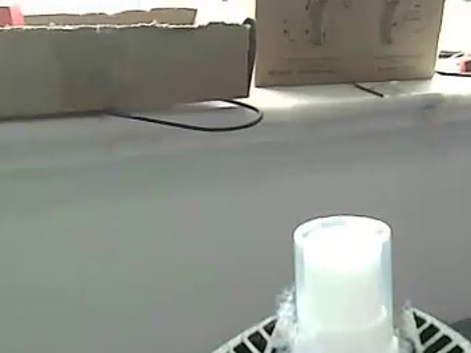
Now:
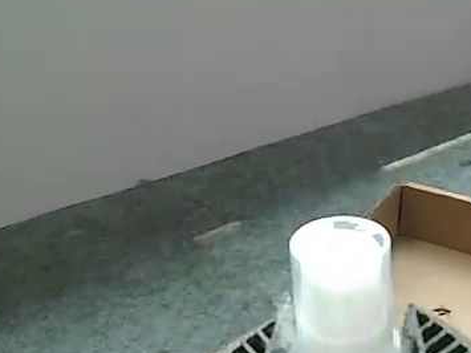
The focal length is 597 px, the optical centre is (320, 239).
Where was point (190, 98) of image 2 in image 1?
hidden
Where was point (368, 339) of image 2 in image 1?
moved
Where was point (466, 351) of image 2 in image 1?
on the gripper
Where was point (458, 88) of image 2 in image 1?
out of view
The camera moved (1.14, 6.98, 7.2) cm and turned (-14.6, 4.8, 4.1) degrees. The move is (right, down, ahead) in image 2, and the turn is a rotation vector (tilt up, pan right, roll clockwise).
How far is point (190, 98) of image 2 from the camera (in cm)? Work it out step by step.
In image 1: hidden, so can't triangulate
Depth by eye ~ 62.1 cm
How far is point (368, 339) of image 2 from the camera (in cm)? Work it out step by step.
In image 1: it moved, so can't triangulate
Depth by eye ~ 11.6 cm
